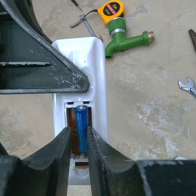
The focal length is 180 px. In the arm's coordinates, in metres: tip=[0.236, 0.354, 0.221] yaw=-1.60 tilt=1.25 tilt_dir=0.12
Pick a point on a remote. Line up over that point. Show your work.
Remote: at (99, 73)
Where the gripper would land: (78, 131)
Gap right in the picture: about 0.024 m
Gap up in the picture: about 0.045 m
Picture right, in the arm's axes = (cos(yaw), sin(yaw)) = (cos(-1.60), sin(-1.60)) = (-0.029, -1.000)
Picture up, in the arm's axes = (-sin(yaw), cos(yaw)) = (1.000, -0.029)
Move = gap right * picture right + gap up * picture up = 0.024 * (-0.029, -1.000) + 0.045 * (1.000, -0.029) = (0.044, -0.025) m
Goal = tip + move = (0.236, 0.354) + (0.044, -0.025) = (0.280, 0.329) m
Length of the move = sqrt(0.044^2 + (-0.025)^2) = 0.051 m
Lined up before moving (within 0.02 m)? 0.051 >= 0.02, so no
